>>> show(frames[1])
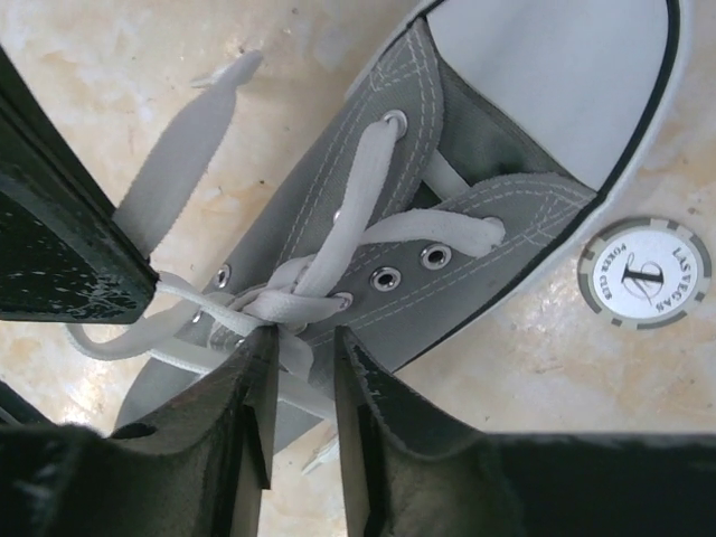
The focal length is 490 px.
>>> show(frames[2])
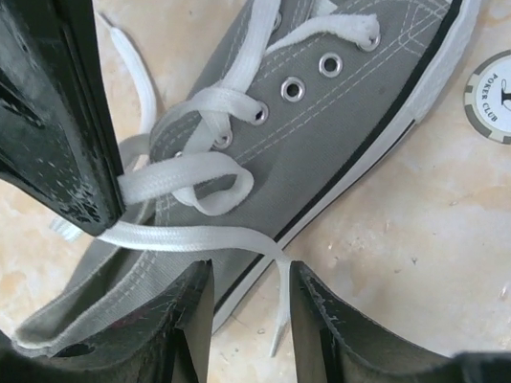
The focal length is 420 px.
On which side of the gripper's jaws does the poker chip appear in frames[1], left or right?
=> Right
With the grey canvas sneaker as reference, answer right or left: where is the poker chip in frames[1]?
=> Right
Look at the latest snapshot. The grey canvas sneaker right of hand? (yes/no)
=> Yes
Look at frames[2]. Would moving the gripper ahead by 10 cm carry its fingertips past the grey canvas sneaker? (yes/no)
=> Yes
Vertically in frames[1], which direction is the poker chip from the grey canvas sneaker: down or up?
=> Down
